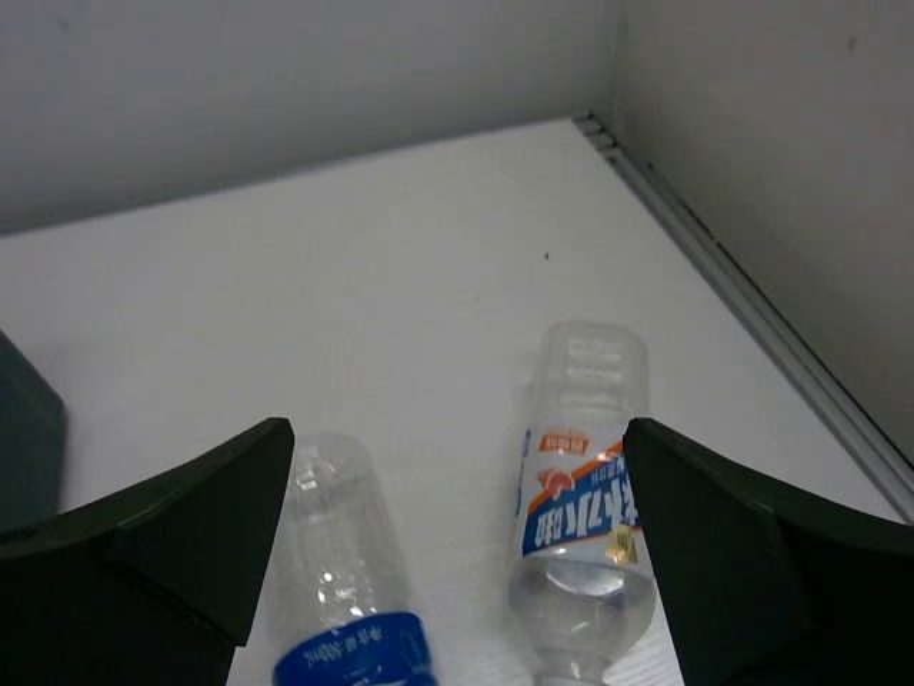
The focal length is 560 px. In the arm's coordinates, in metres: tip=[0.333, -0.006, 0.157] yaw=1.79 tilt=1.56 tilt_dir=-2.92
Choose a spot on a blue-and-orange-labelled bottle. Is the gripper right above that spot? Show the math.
Blue-and-orange-labelled bottle: pixel (581, 593)
Going straight down, the gripper lands at: (487, 614)
Gap right in the picture ~ 0.040 m
Gap up in the picture ~ -0.008 m (as if seen from straight overhead; perspective puts the point's pixel above the landing spot)
Picture right, in the arm's axes = (cos(yaw), sin(yaw)) = (cos(1.79), sin(1.79)) = (-0.217, 0.976)
Picture up, in the arm's axes = (-sin(yaw), cos(yaw)) = (-0.976, -0.217)
Move = gap right * picture right + gap up * picture up = 0.040 * (-0.217, 0.976) + (-0.008) * (-0.976, -0.217) = (-0.001, 0.041) m
Target = tip + move = (0.333, -0.006) + (-0.001, 0.041) = (0.332, 0.035) m
Distance to move = sqrt((-0.001)**2 + 0.041**2) = 0.041 m
Lined up (within 0.02 m)? 0.041 >= 0.02, so no
